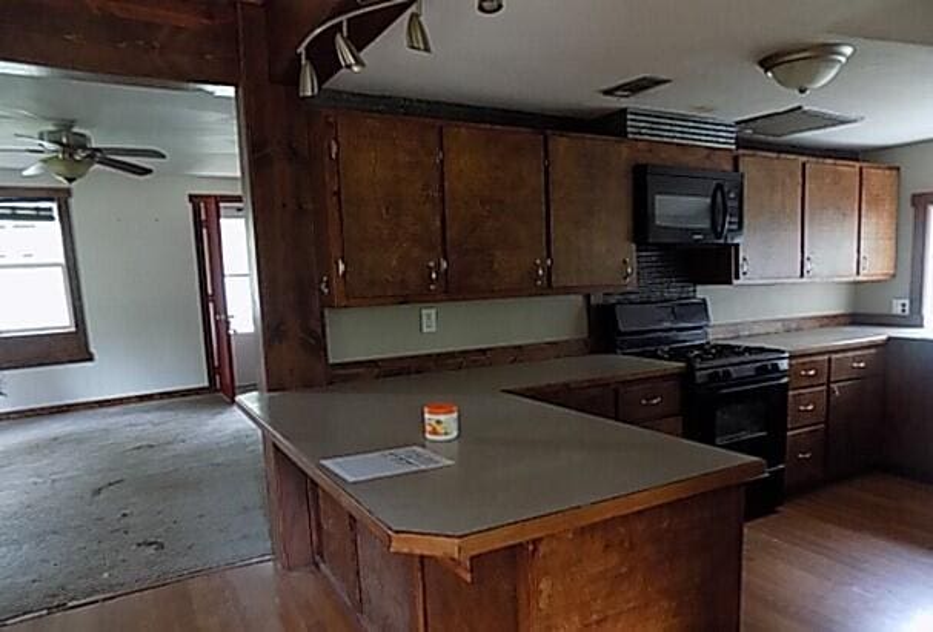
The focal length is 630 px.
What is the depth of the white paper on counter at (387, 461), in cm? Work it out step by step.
Opposite edges: (320, 461), (453, 462)
Real size ≈ 35.0 cm
Apparent size = √((453 - 320)² + (462 - 461)²) = 133 px
Depth = focal length · real size / apparent size = 630 · 35.0 / 133 = 165.8 cm
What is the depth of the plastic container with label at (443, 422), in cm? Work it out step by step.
Opposite edges: (440, 402), (440, 441)
Real size ≈ 11.8 cm
Apparent size = 441 - 402 = 39 px
Depth = focal length · real size / apparent size = 630 · 11.8 / 39 = 190.6 cm
